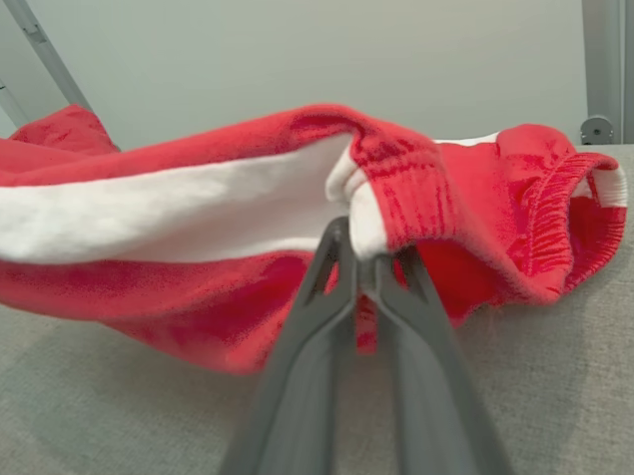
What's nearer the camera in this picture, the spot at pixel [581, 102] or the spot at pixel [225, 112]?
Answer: the spot at pixel [581, 102]
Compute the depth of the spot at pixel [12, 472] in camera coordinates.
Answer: 25.1 centimeters
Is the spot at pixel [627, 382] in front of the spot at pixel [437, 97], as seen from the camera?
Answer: yep
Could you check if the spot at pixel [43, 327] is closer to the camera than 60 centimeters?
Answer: yep
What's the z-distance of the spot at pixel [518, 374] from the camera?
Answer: 19.4 centimeters
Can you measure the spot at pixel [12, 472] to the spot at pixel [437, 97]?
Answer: 57.6 centimeters
